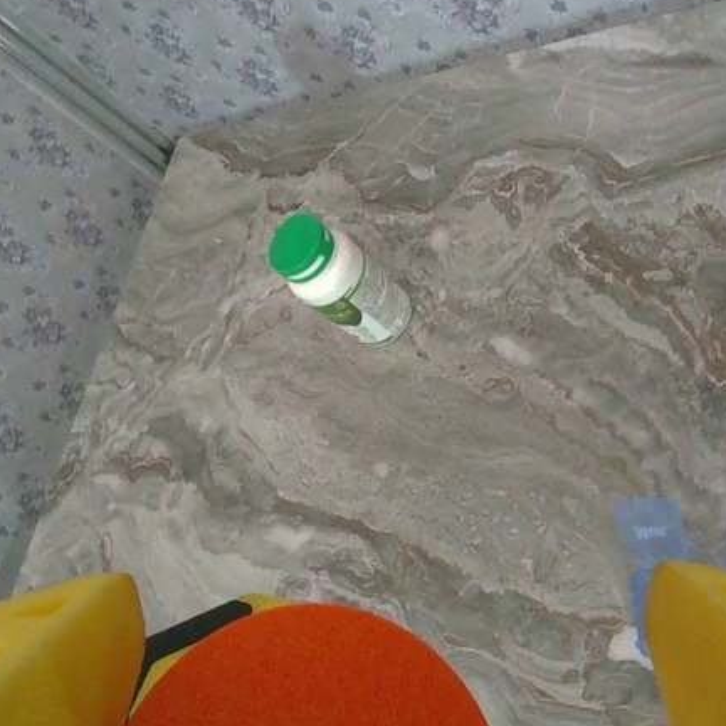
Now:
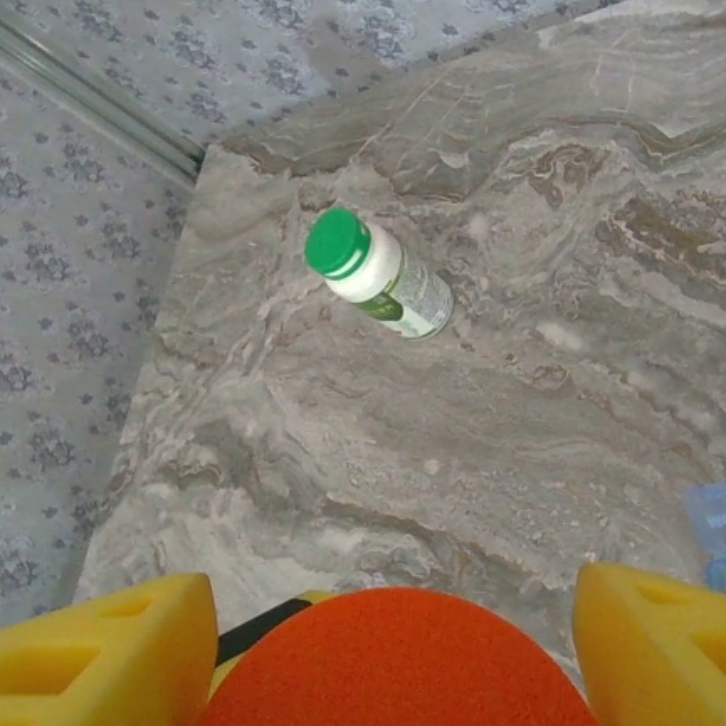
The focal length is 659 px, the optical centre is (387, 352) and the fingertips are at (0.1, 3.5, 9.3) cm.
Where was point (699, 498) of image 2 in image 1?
[630, 511]
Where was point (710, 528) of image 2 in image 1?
[637, 540]
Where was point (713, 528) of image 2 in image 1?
[640, 540]
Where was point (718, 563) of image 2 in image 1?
[643, 573]
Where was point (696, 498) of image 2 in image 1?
[627, 511]
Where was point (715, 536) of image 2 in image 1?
[642, 548]
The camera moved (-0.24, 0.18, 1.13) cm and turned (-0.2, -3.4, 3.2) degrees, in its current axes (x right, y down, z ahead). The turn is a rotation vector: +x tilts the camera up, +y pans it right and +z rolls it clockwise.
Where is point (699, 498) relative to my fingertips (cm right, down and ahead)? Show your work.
In image 1: (630, 511)
Lens distortion: small, but the shift is too small to rely on once the turn is undone
Estimated depth ≈ 28.4 cm
Right of the camera ≈ 13.6 cm
Down from the camera ≈ 6.4 cm
Offset = (right, down, depth) - fingertips = (13.6, 6.4, 28.4) - (0.1, 3.5, 9.3) = (13.5, 2.9, 19.1) cm
Would closing now pinch that exact spot? no
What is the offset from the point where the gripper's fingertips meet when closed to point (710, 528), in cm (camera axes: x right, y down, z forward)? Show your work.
In image 1: (637, 540)
Lens distortion: small
With the camera's turn undone = (637, 540) rotated by (0.2, 3.4, -3.2) degrees = (693, 527)
Parallax in x = 693 - 710 = -17 px
Pixels from centre = 693 - 387 = 306 px
Depth = (focal length * move right - pixels from centre * move ahead) / parallax = (659 * (-0.24) - 306 * 1.13) / (-17) = (-158.16 - 345.78) / (-17) = -503.94 / (-17) = 29.6 cm
Right of the camera ≈ 14.7 cm
Down from the camera ≈ 8.0 cm
Offset = (right, down, depth) - fingertips = (14.7, 8.0, 29.6) - (0.1, 3.5, 9.3) = (14.6, 4.5, 20.3) cm
Would closing now pinch that exact spot? no
